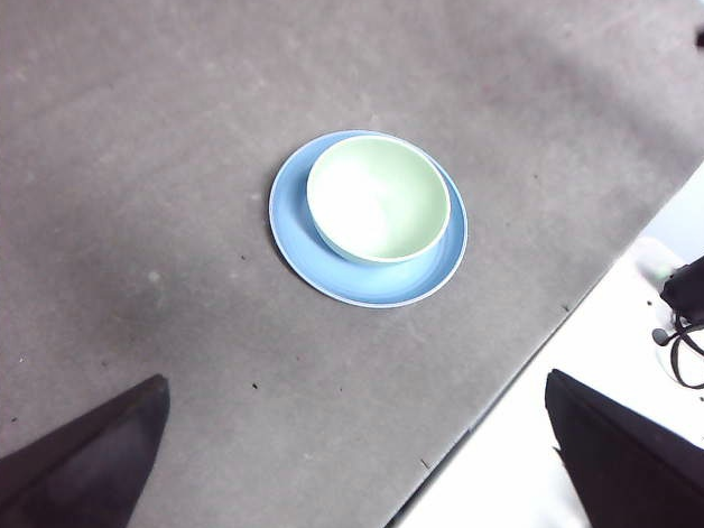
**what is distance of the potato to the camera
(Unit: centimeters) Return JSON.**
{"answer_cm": null}

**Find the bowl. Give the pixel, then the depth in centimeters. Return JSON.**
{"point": [379, 196], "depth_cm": 53.3}

